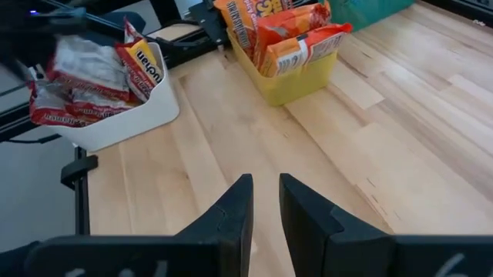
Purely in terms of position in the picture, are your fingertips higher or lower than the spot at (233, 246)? In the picture, the fingertips appear higher than the spot at (233, 246).
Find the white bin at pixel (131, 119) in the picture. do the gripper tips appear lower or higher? In the picture, the gripper tips appear lower than the white bin at pixel (131, 119).
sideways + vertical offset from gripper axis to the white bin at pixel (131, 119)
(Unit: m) The sideways and vertical offset from the gripper's axis to the white bin at pixel (131, 119) is 0.195 meters to the left and 0.055 meters down.
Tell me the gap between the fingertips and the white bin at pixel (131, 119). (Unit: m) Around 0.357 meters to the white bin at pixel (131, 119).
